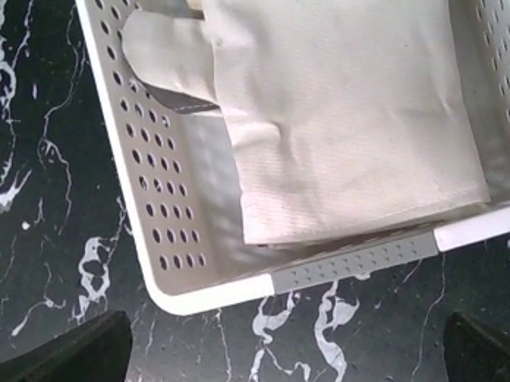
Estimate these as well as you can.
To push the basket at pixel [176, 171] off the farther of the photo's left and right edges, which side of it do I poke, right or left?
left
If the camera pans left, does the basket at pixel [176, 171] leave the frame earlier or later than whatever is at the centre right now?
later
